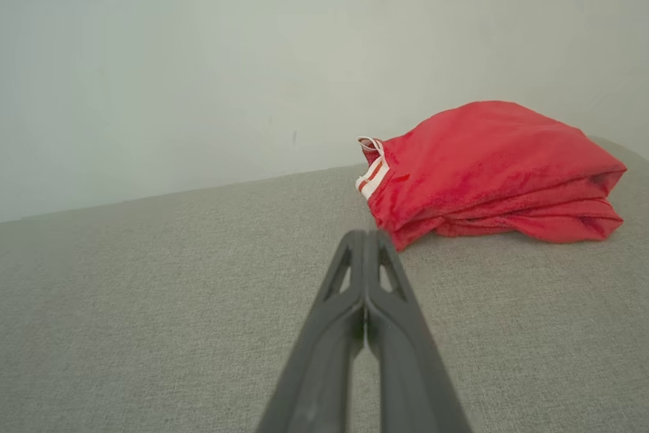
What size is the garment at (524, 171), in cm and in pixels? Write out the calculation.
Physical size ≈ 21.0 cm
Edge pixels: (358, 179), (626, 167)
Apparent size = √((626 − 358)² + (179 − 167)²) = 268 px
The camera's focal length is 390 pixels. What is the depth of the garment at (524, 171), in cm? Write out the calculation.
Depth = focal length × physical size / apparent size = 390 × 21.0 / 268 = 30.6 cm
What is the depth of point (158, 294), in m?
0.305
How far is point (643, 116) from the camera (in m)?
0.651
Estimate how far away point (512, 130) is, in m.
0.340
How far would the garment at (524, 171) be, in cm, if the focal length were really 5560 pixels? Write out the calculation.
Depth = focal length × physical size / apparent size = 5560 × 21.0 / 268 = 435.7 cm
